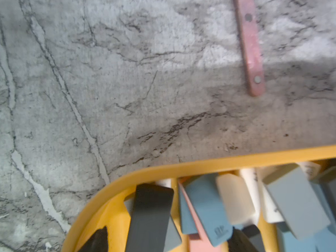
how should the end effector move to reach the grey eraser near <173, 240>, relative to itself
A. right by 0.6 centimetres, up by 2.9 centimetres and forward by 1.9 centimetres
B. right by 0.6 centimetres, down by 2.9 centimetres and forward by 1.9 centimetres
B

